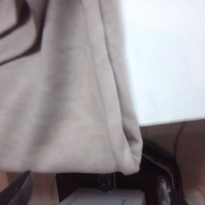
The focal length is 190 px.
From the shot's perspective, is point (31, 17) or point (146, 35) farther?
point (31, 17)

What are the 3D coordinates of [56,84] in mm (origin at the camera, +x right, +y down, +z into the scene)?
(-32, -13, 138)

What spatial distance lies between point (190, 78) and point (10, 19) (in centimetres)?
13.3

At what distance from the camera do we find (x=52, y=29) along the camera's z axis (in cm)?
13.5

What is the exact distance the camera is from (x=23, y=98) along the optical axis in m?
0.15

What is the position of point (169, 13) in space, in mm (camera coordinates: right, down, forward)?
(38, -50, 108)

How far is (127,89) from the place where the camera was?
11.9cm

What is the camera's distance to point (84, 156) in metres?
0.12

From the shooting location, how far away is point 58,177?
913 mm

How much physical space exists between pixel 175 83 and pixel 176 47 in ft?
0.07

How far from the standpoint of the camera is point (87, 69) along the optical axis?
129 millimetres

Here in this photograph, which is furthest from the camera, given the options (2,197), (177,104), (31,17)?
(31,17)

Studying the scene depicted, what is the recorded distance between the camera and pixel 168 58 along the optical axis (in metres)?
0.11

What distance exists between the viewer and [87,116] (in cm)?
13.1

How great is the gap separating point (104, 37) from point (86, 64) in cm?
2.1

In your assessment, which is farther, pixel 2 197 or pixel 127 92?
pixel 127 92

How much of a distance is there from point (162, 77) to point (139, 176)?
741mm
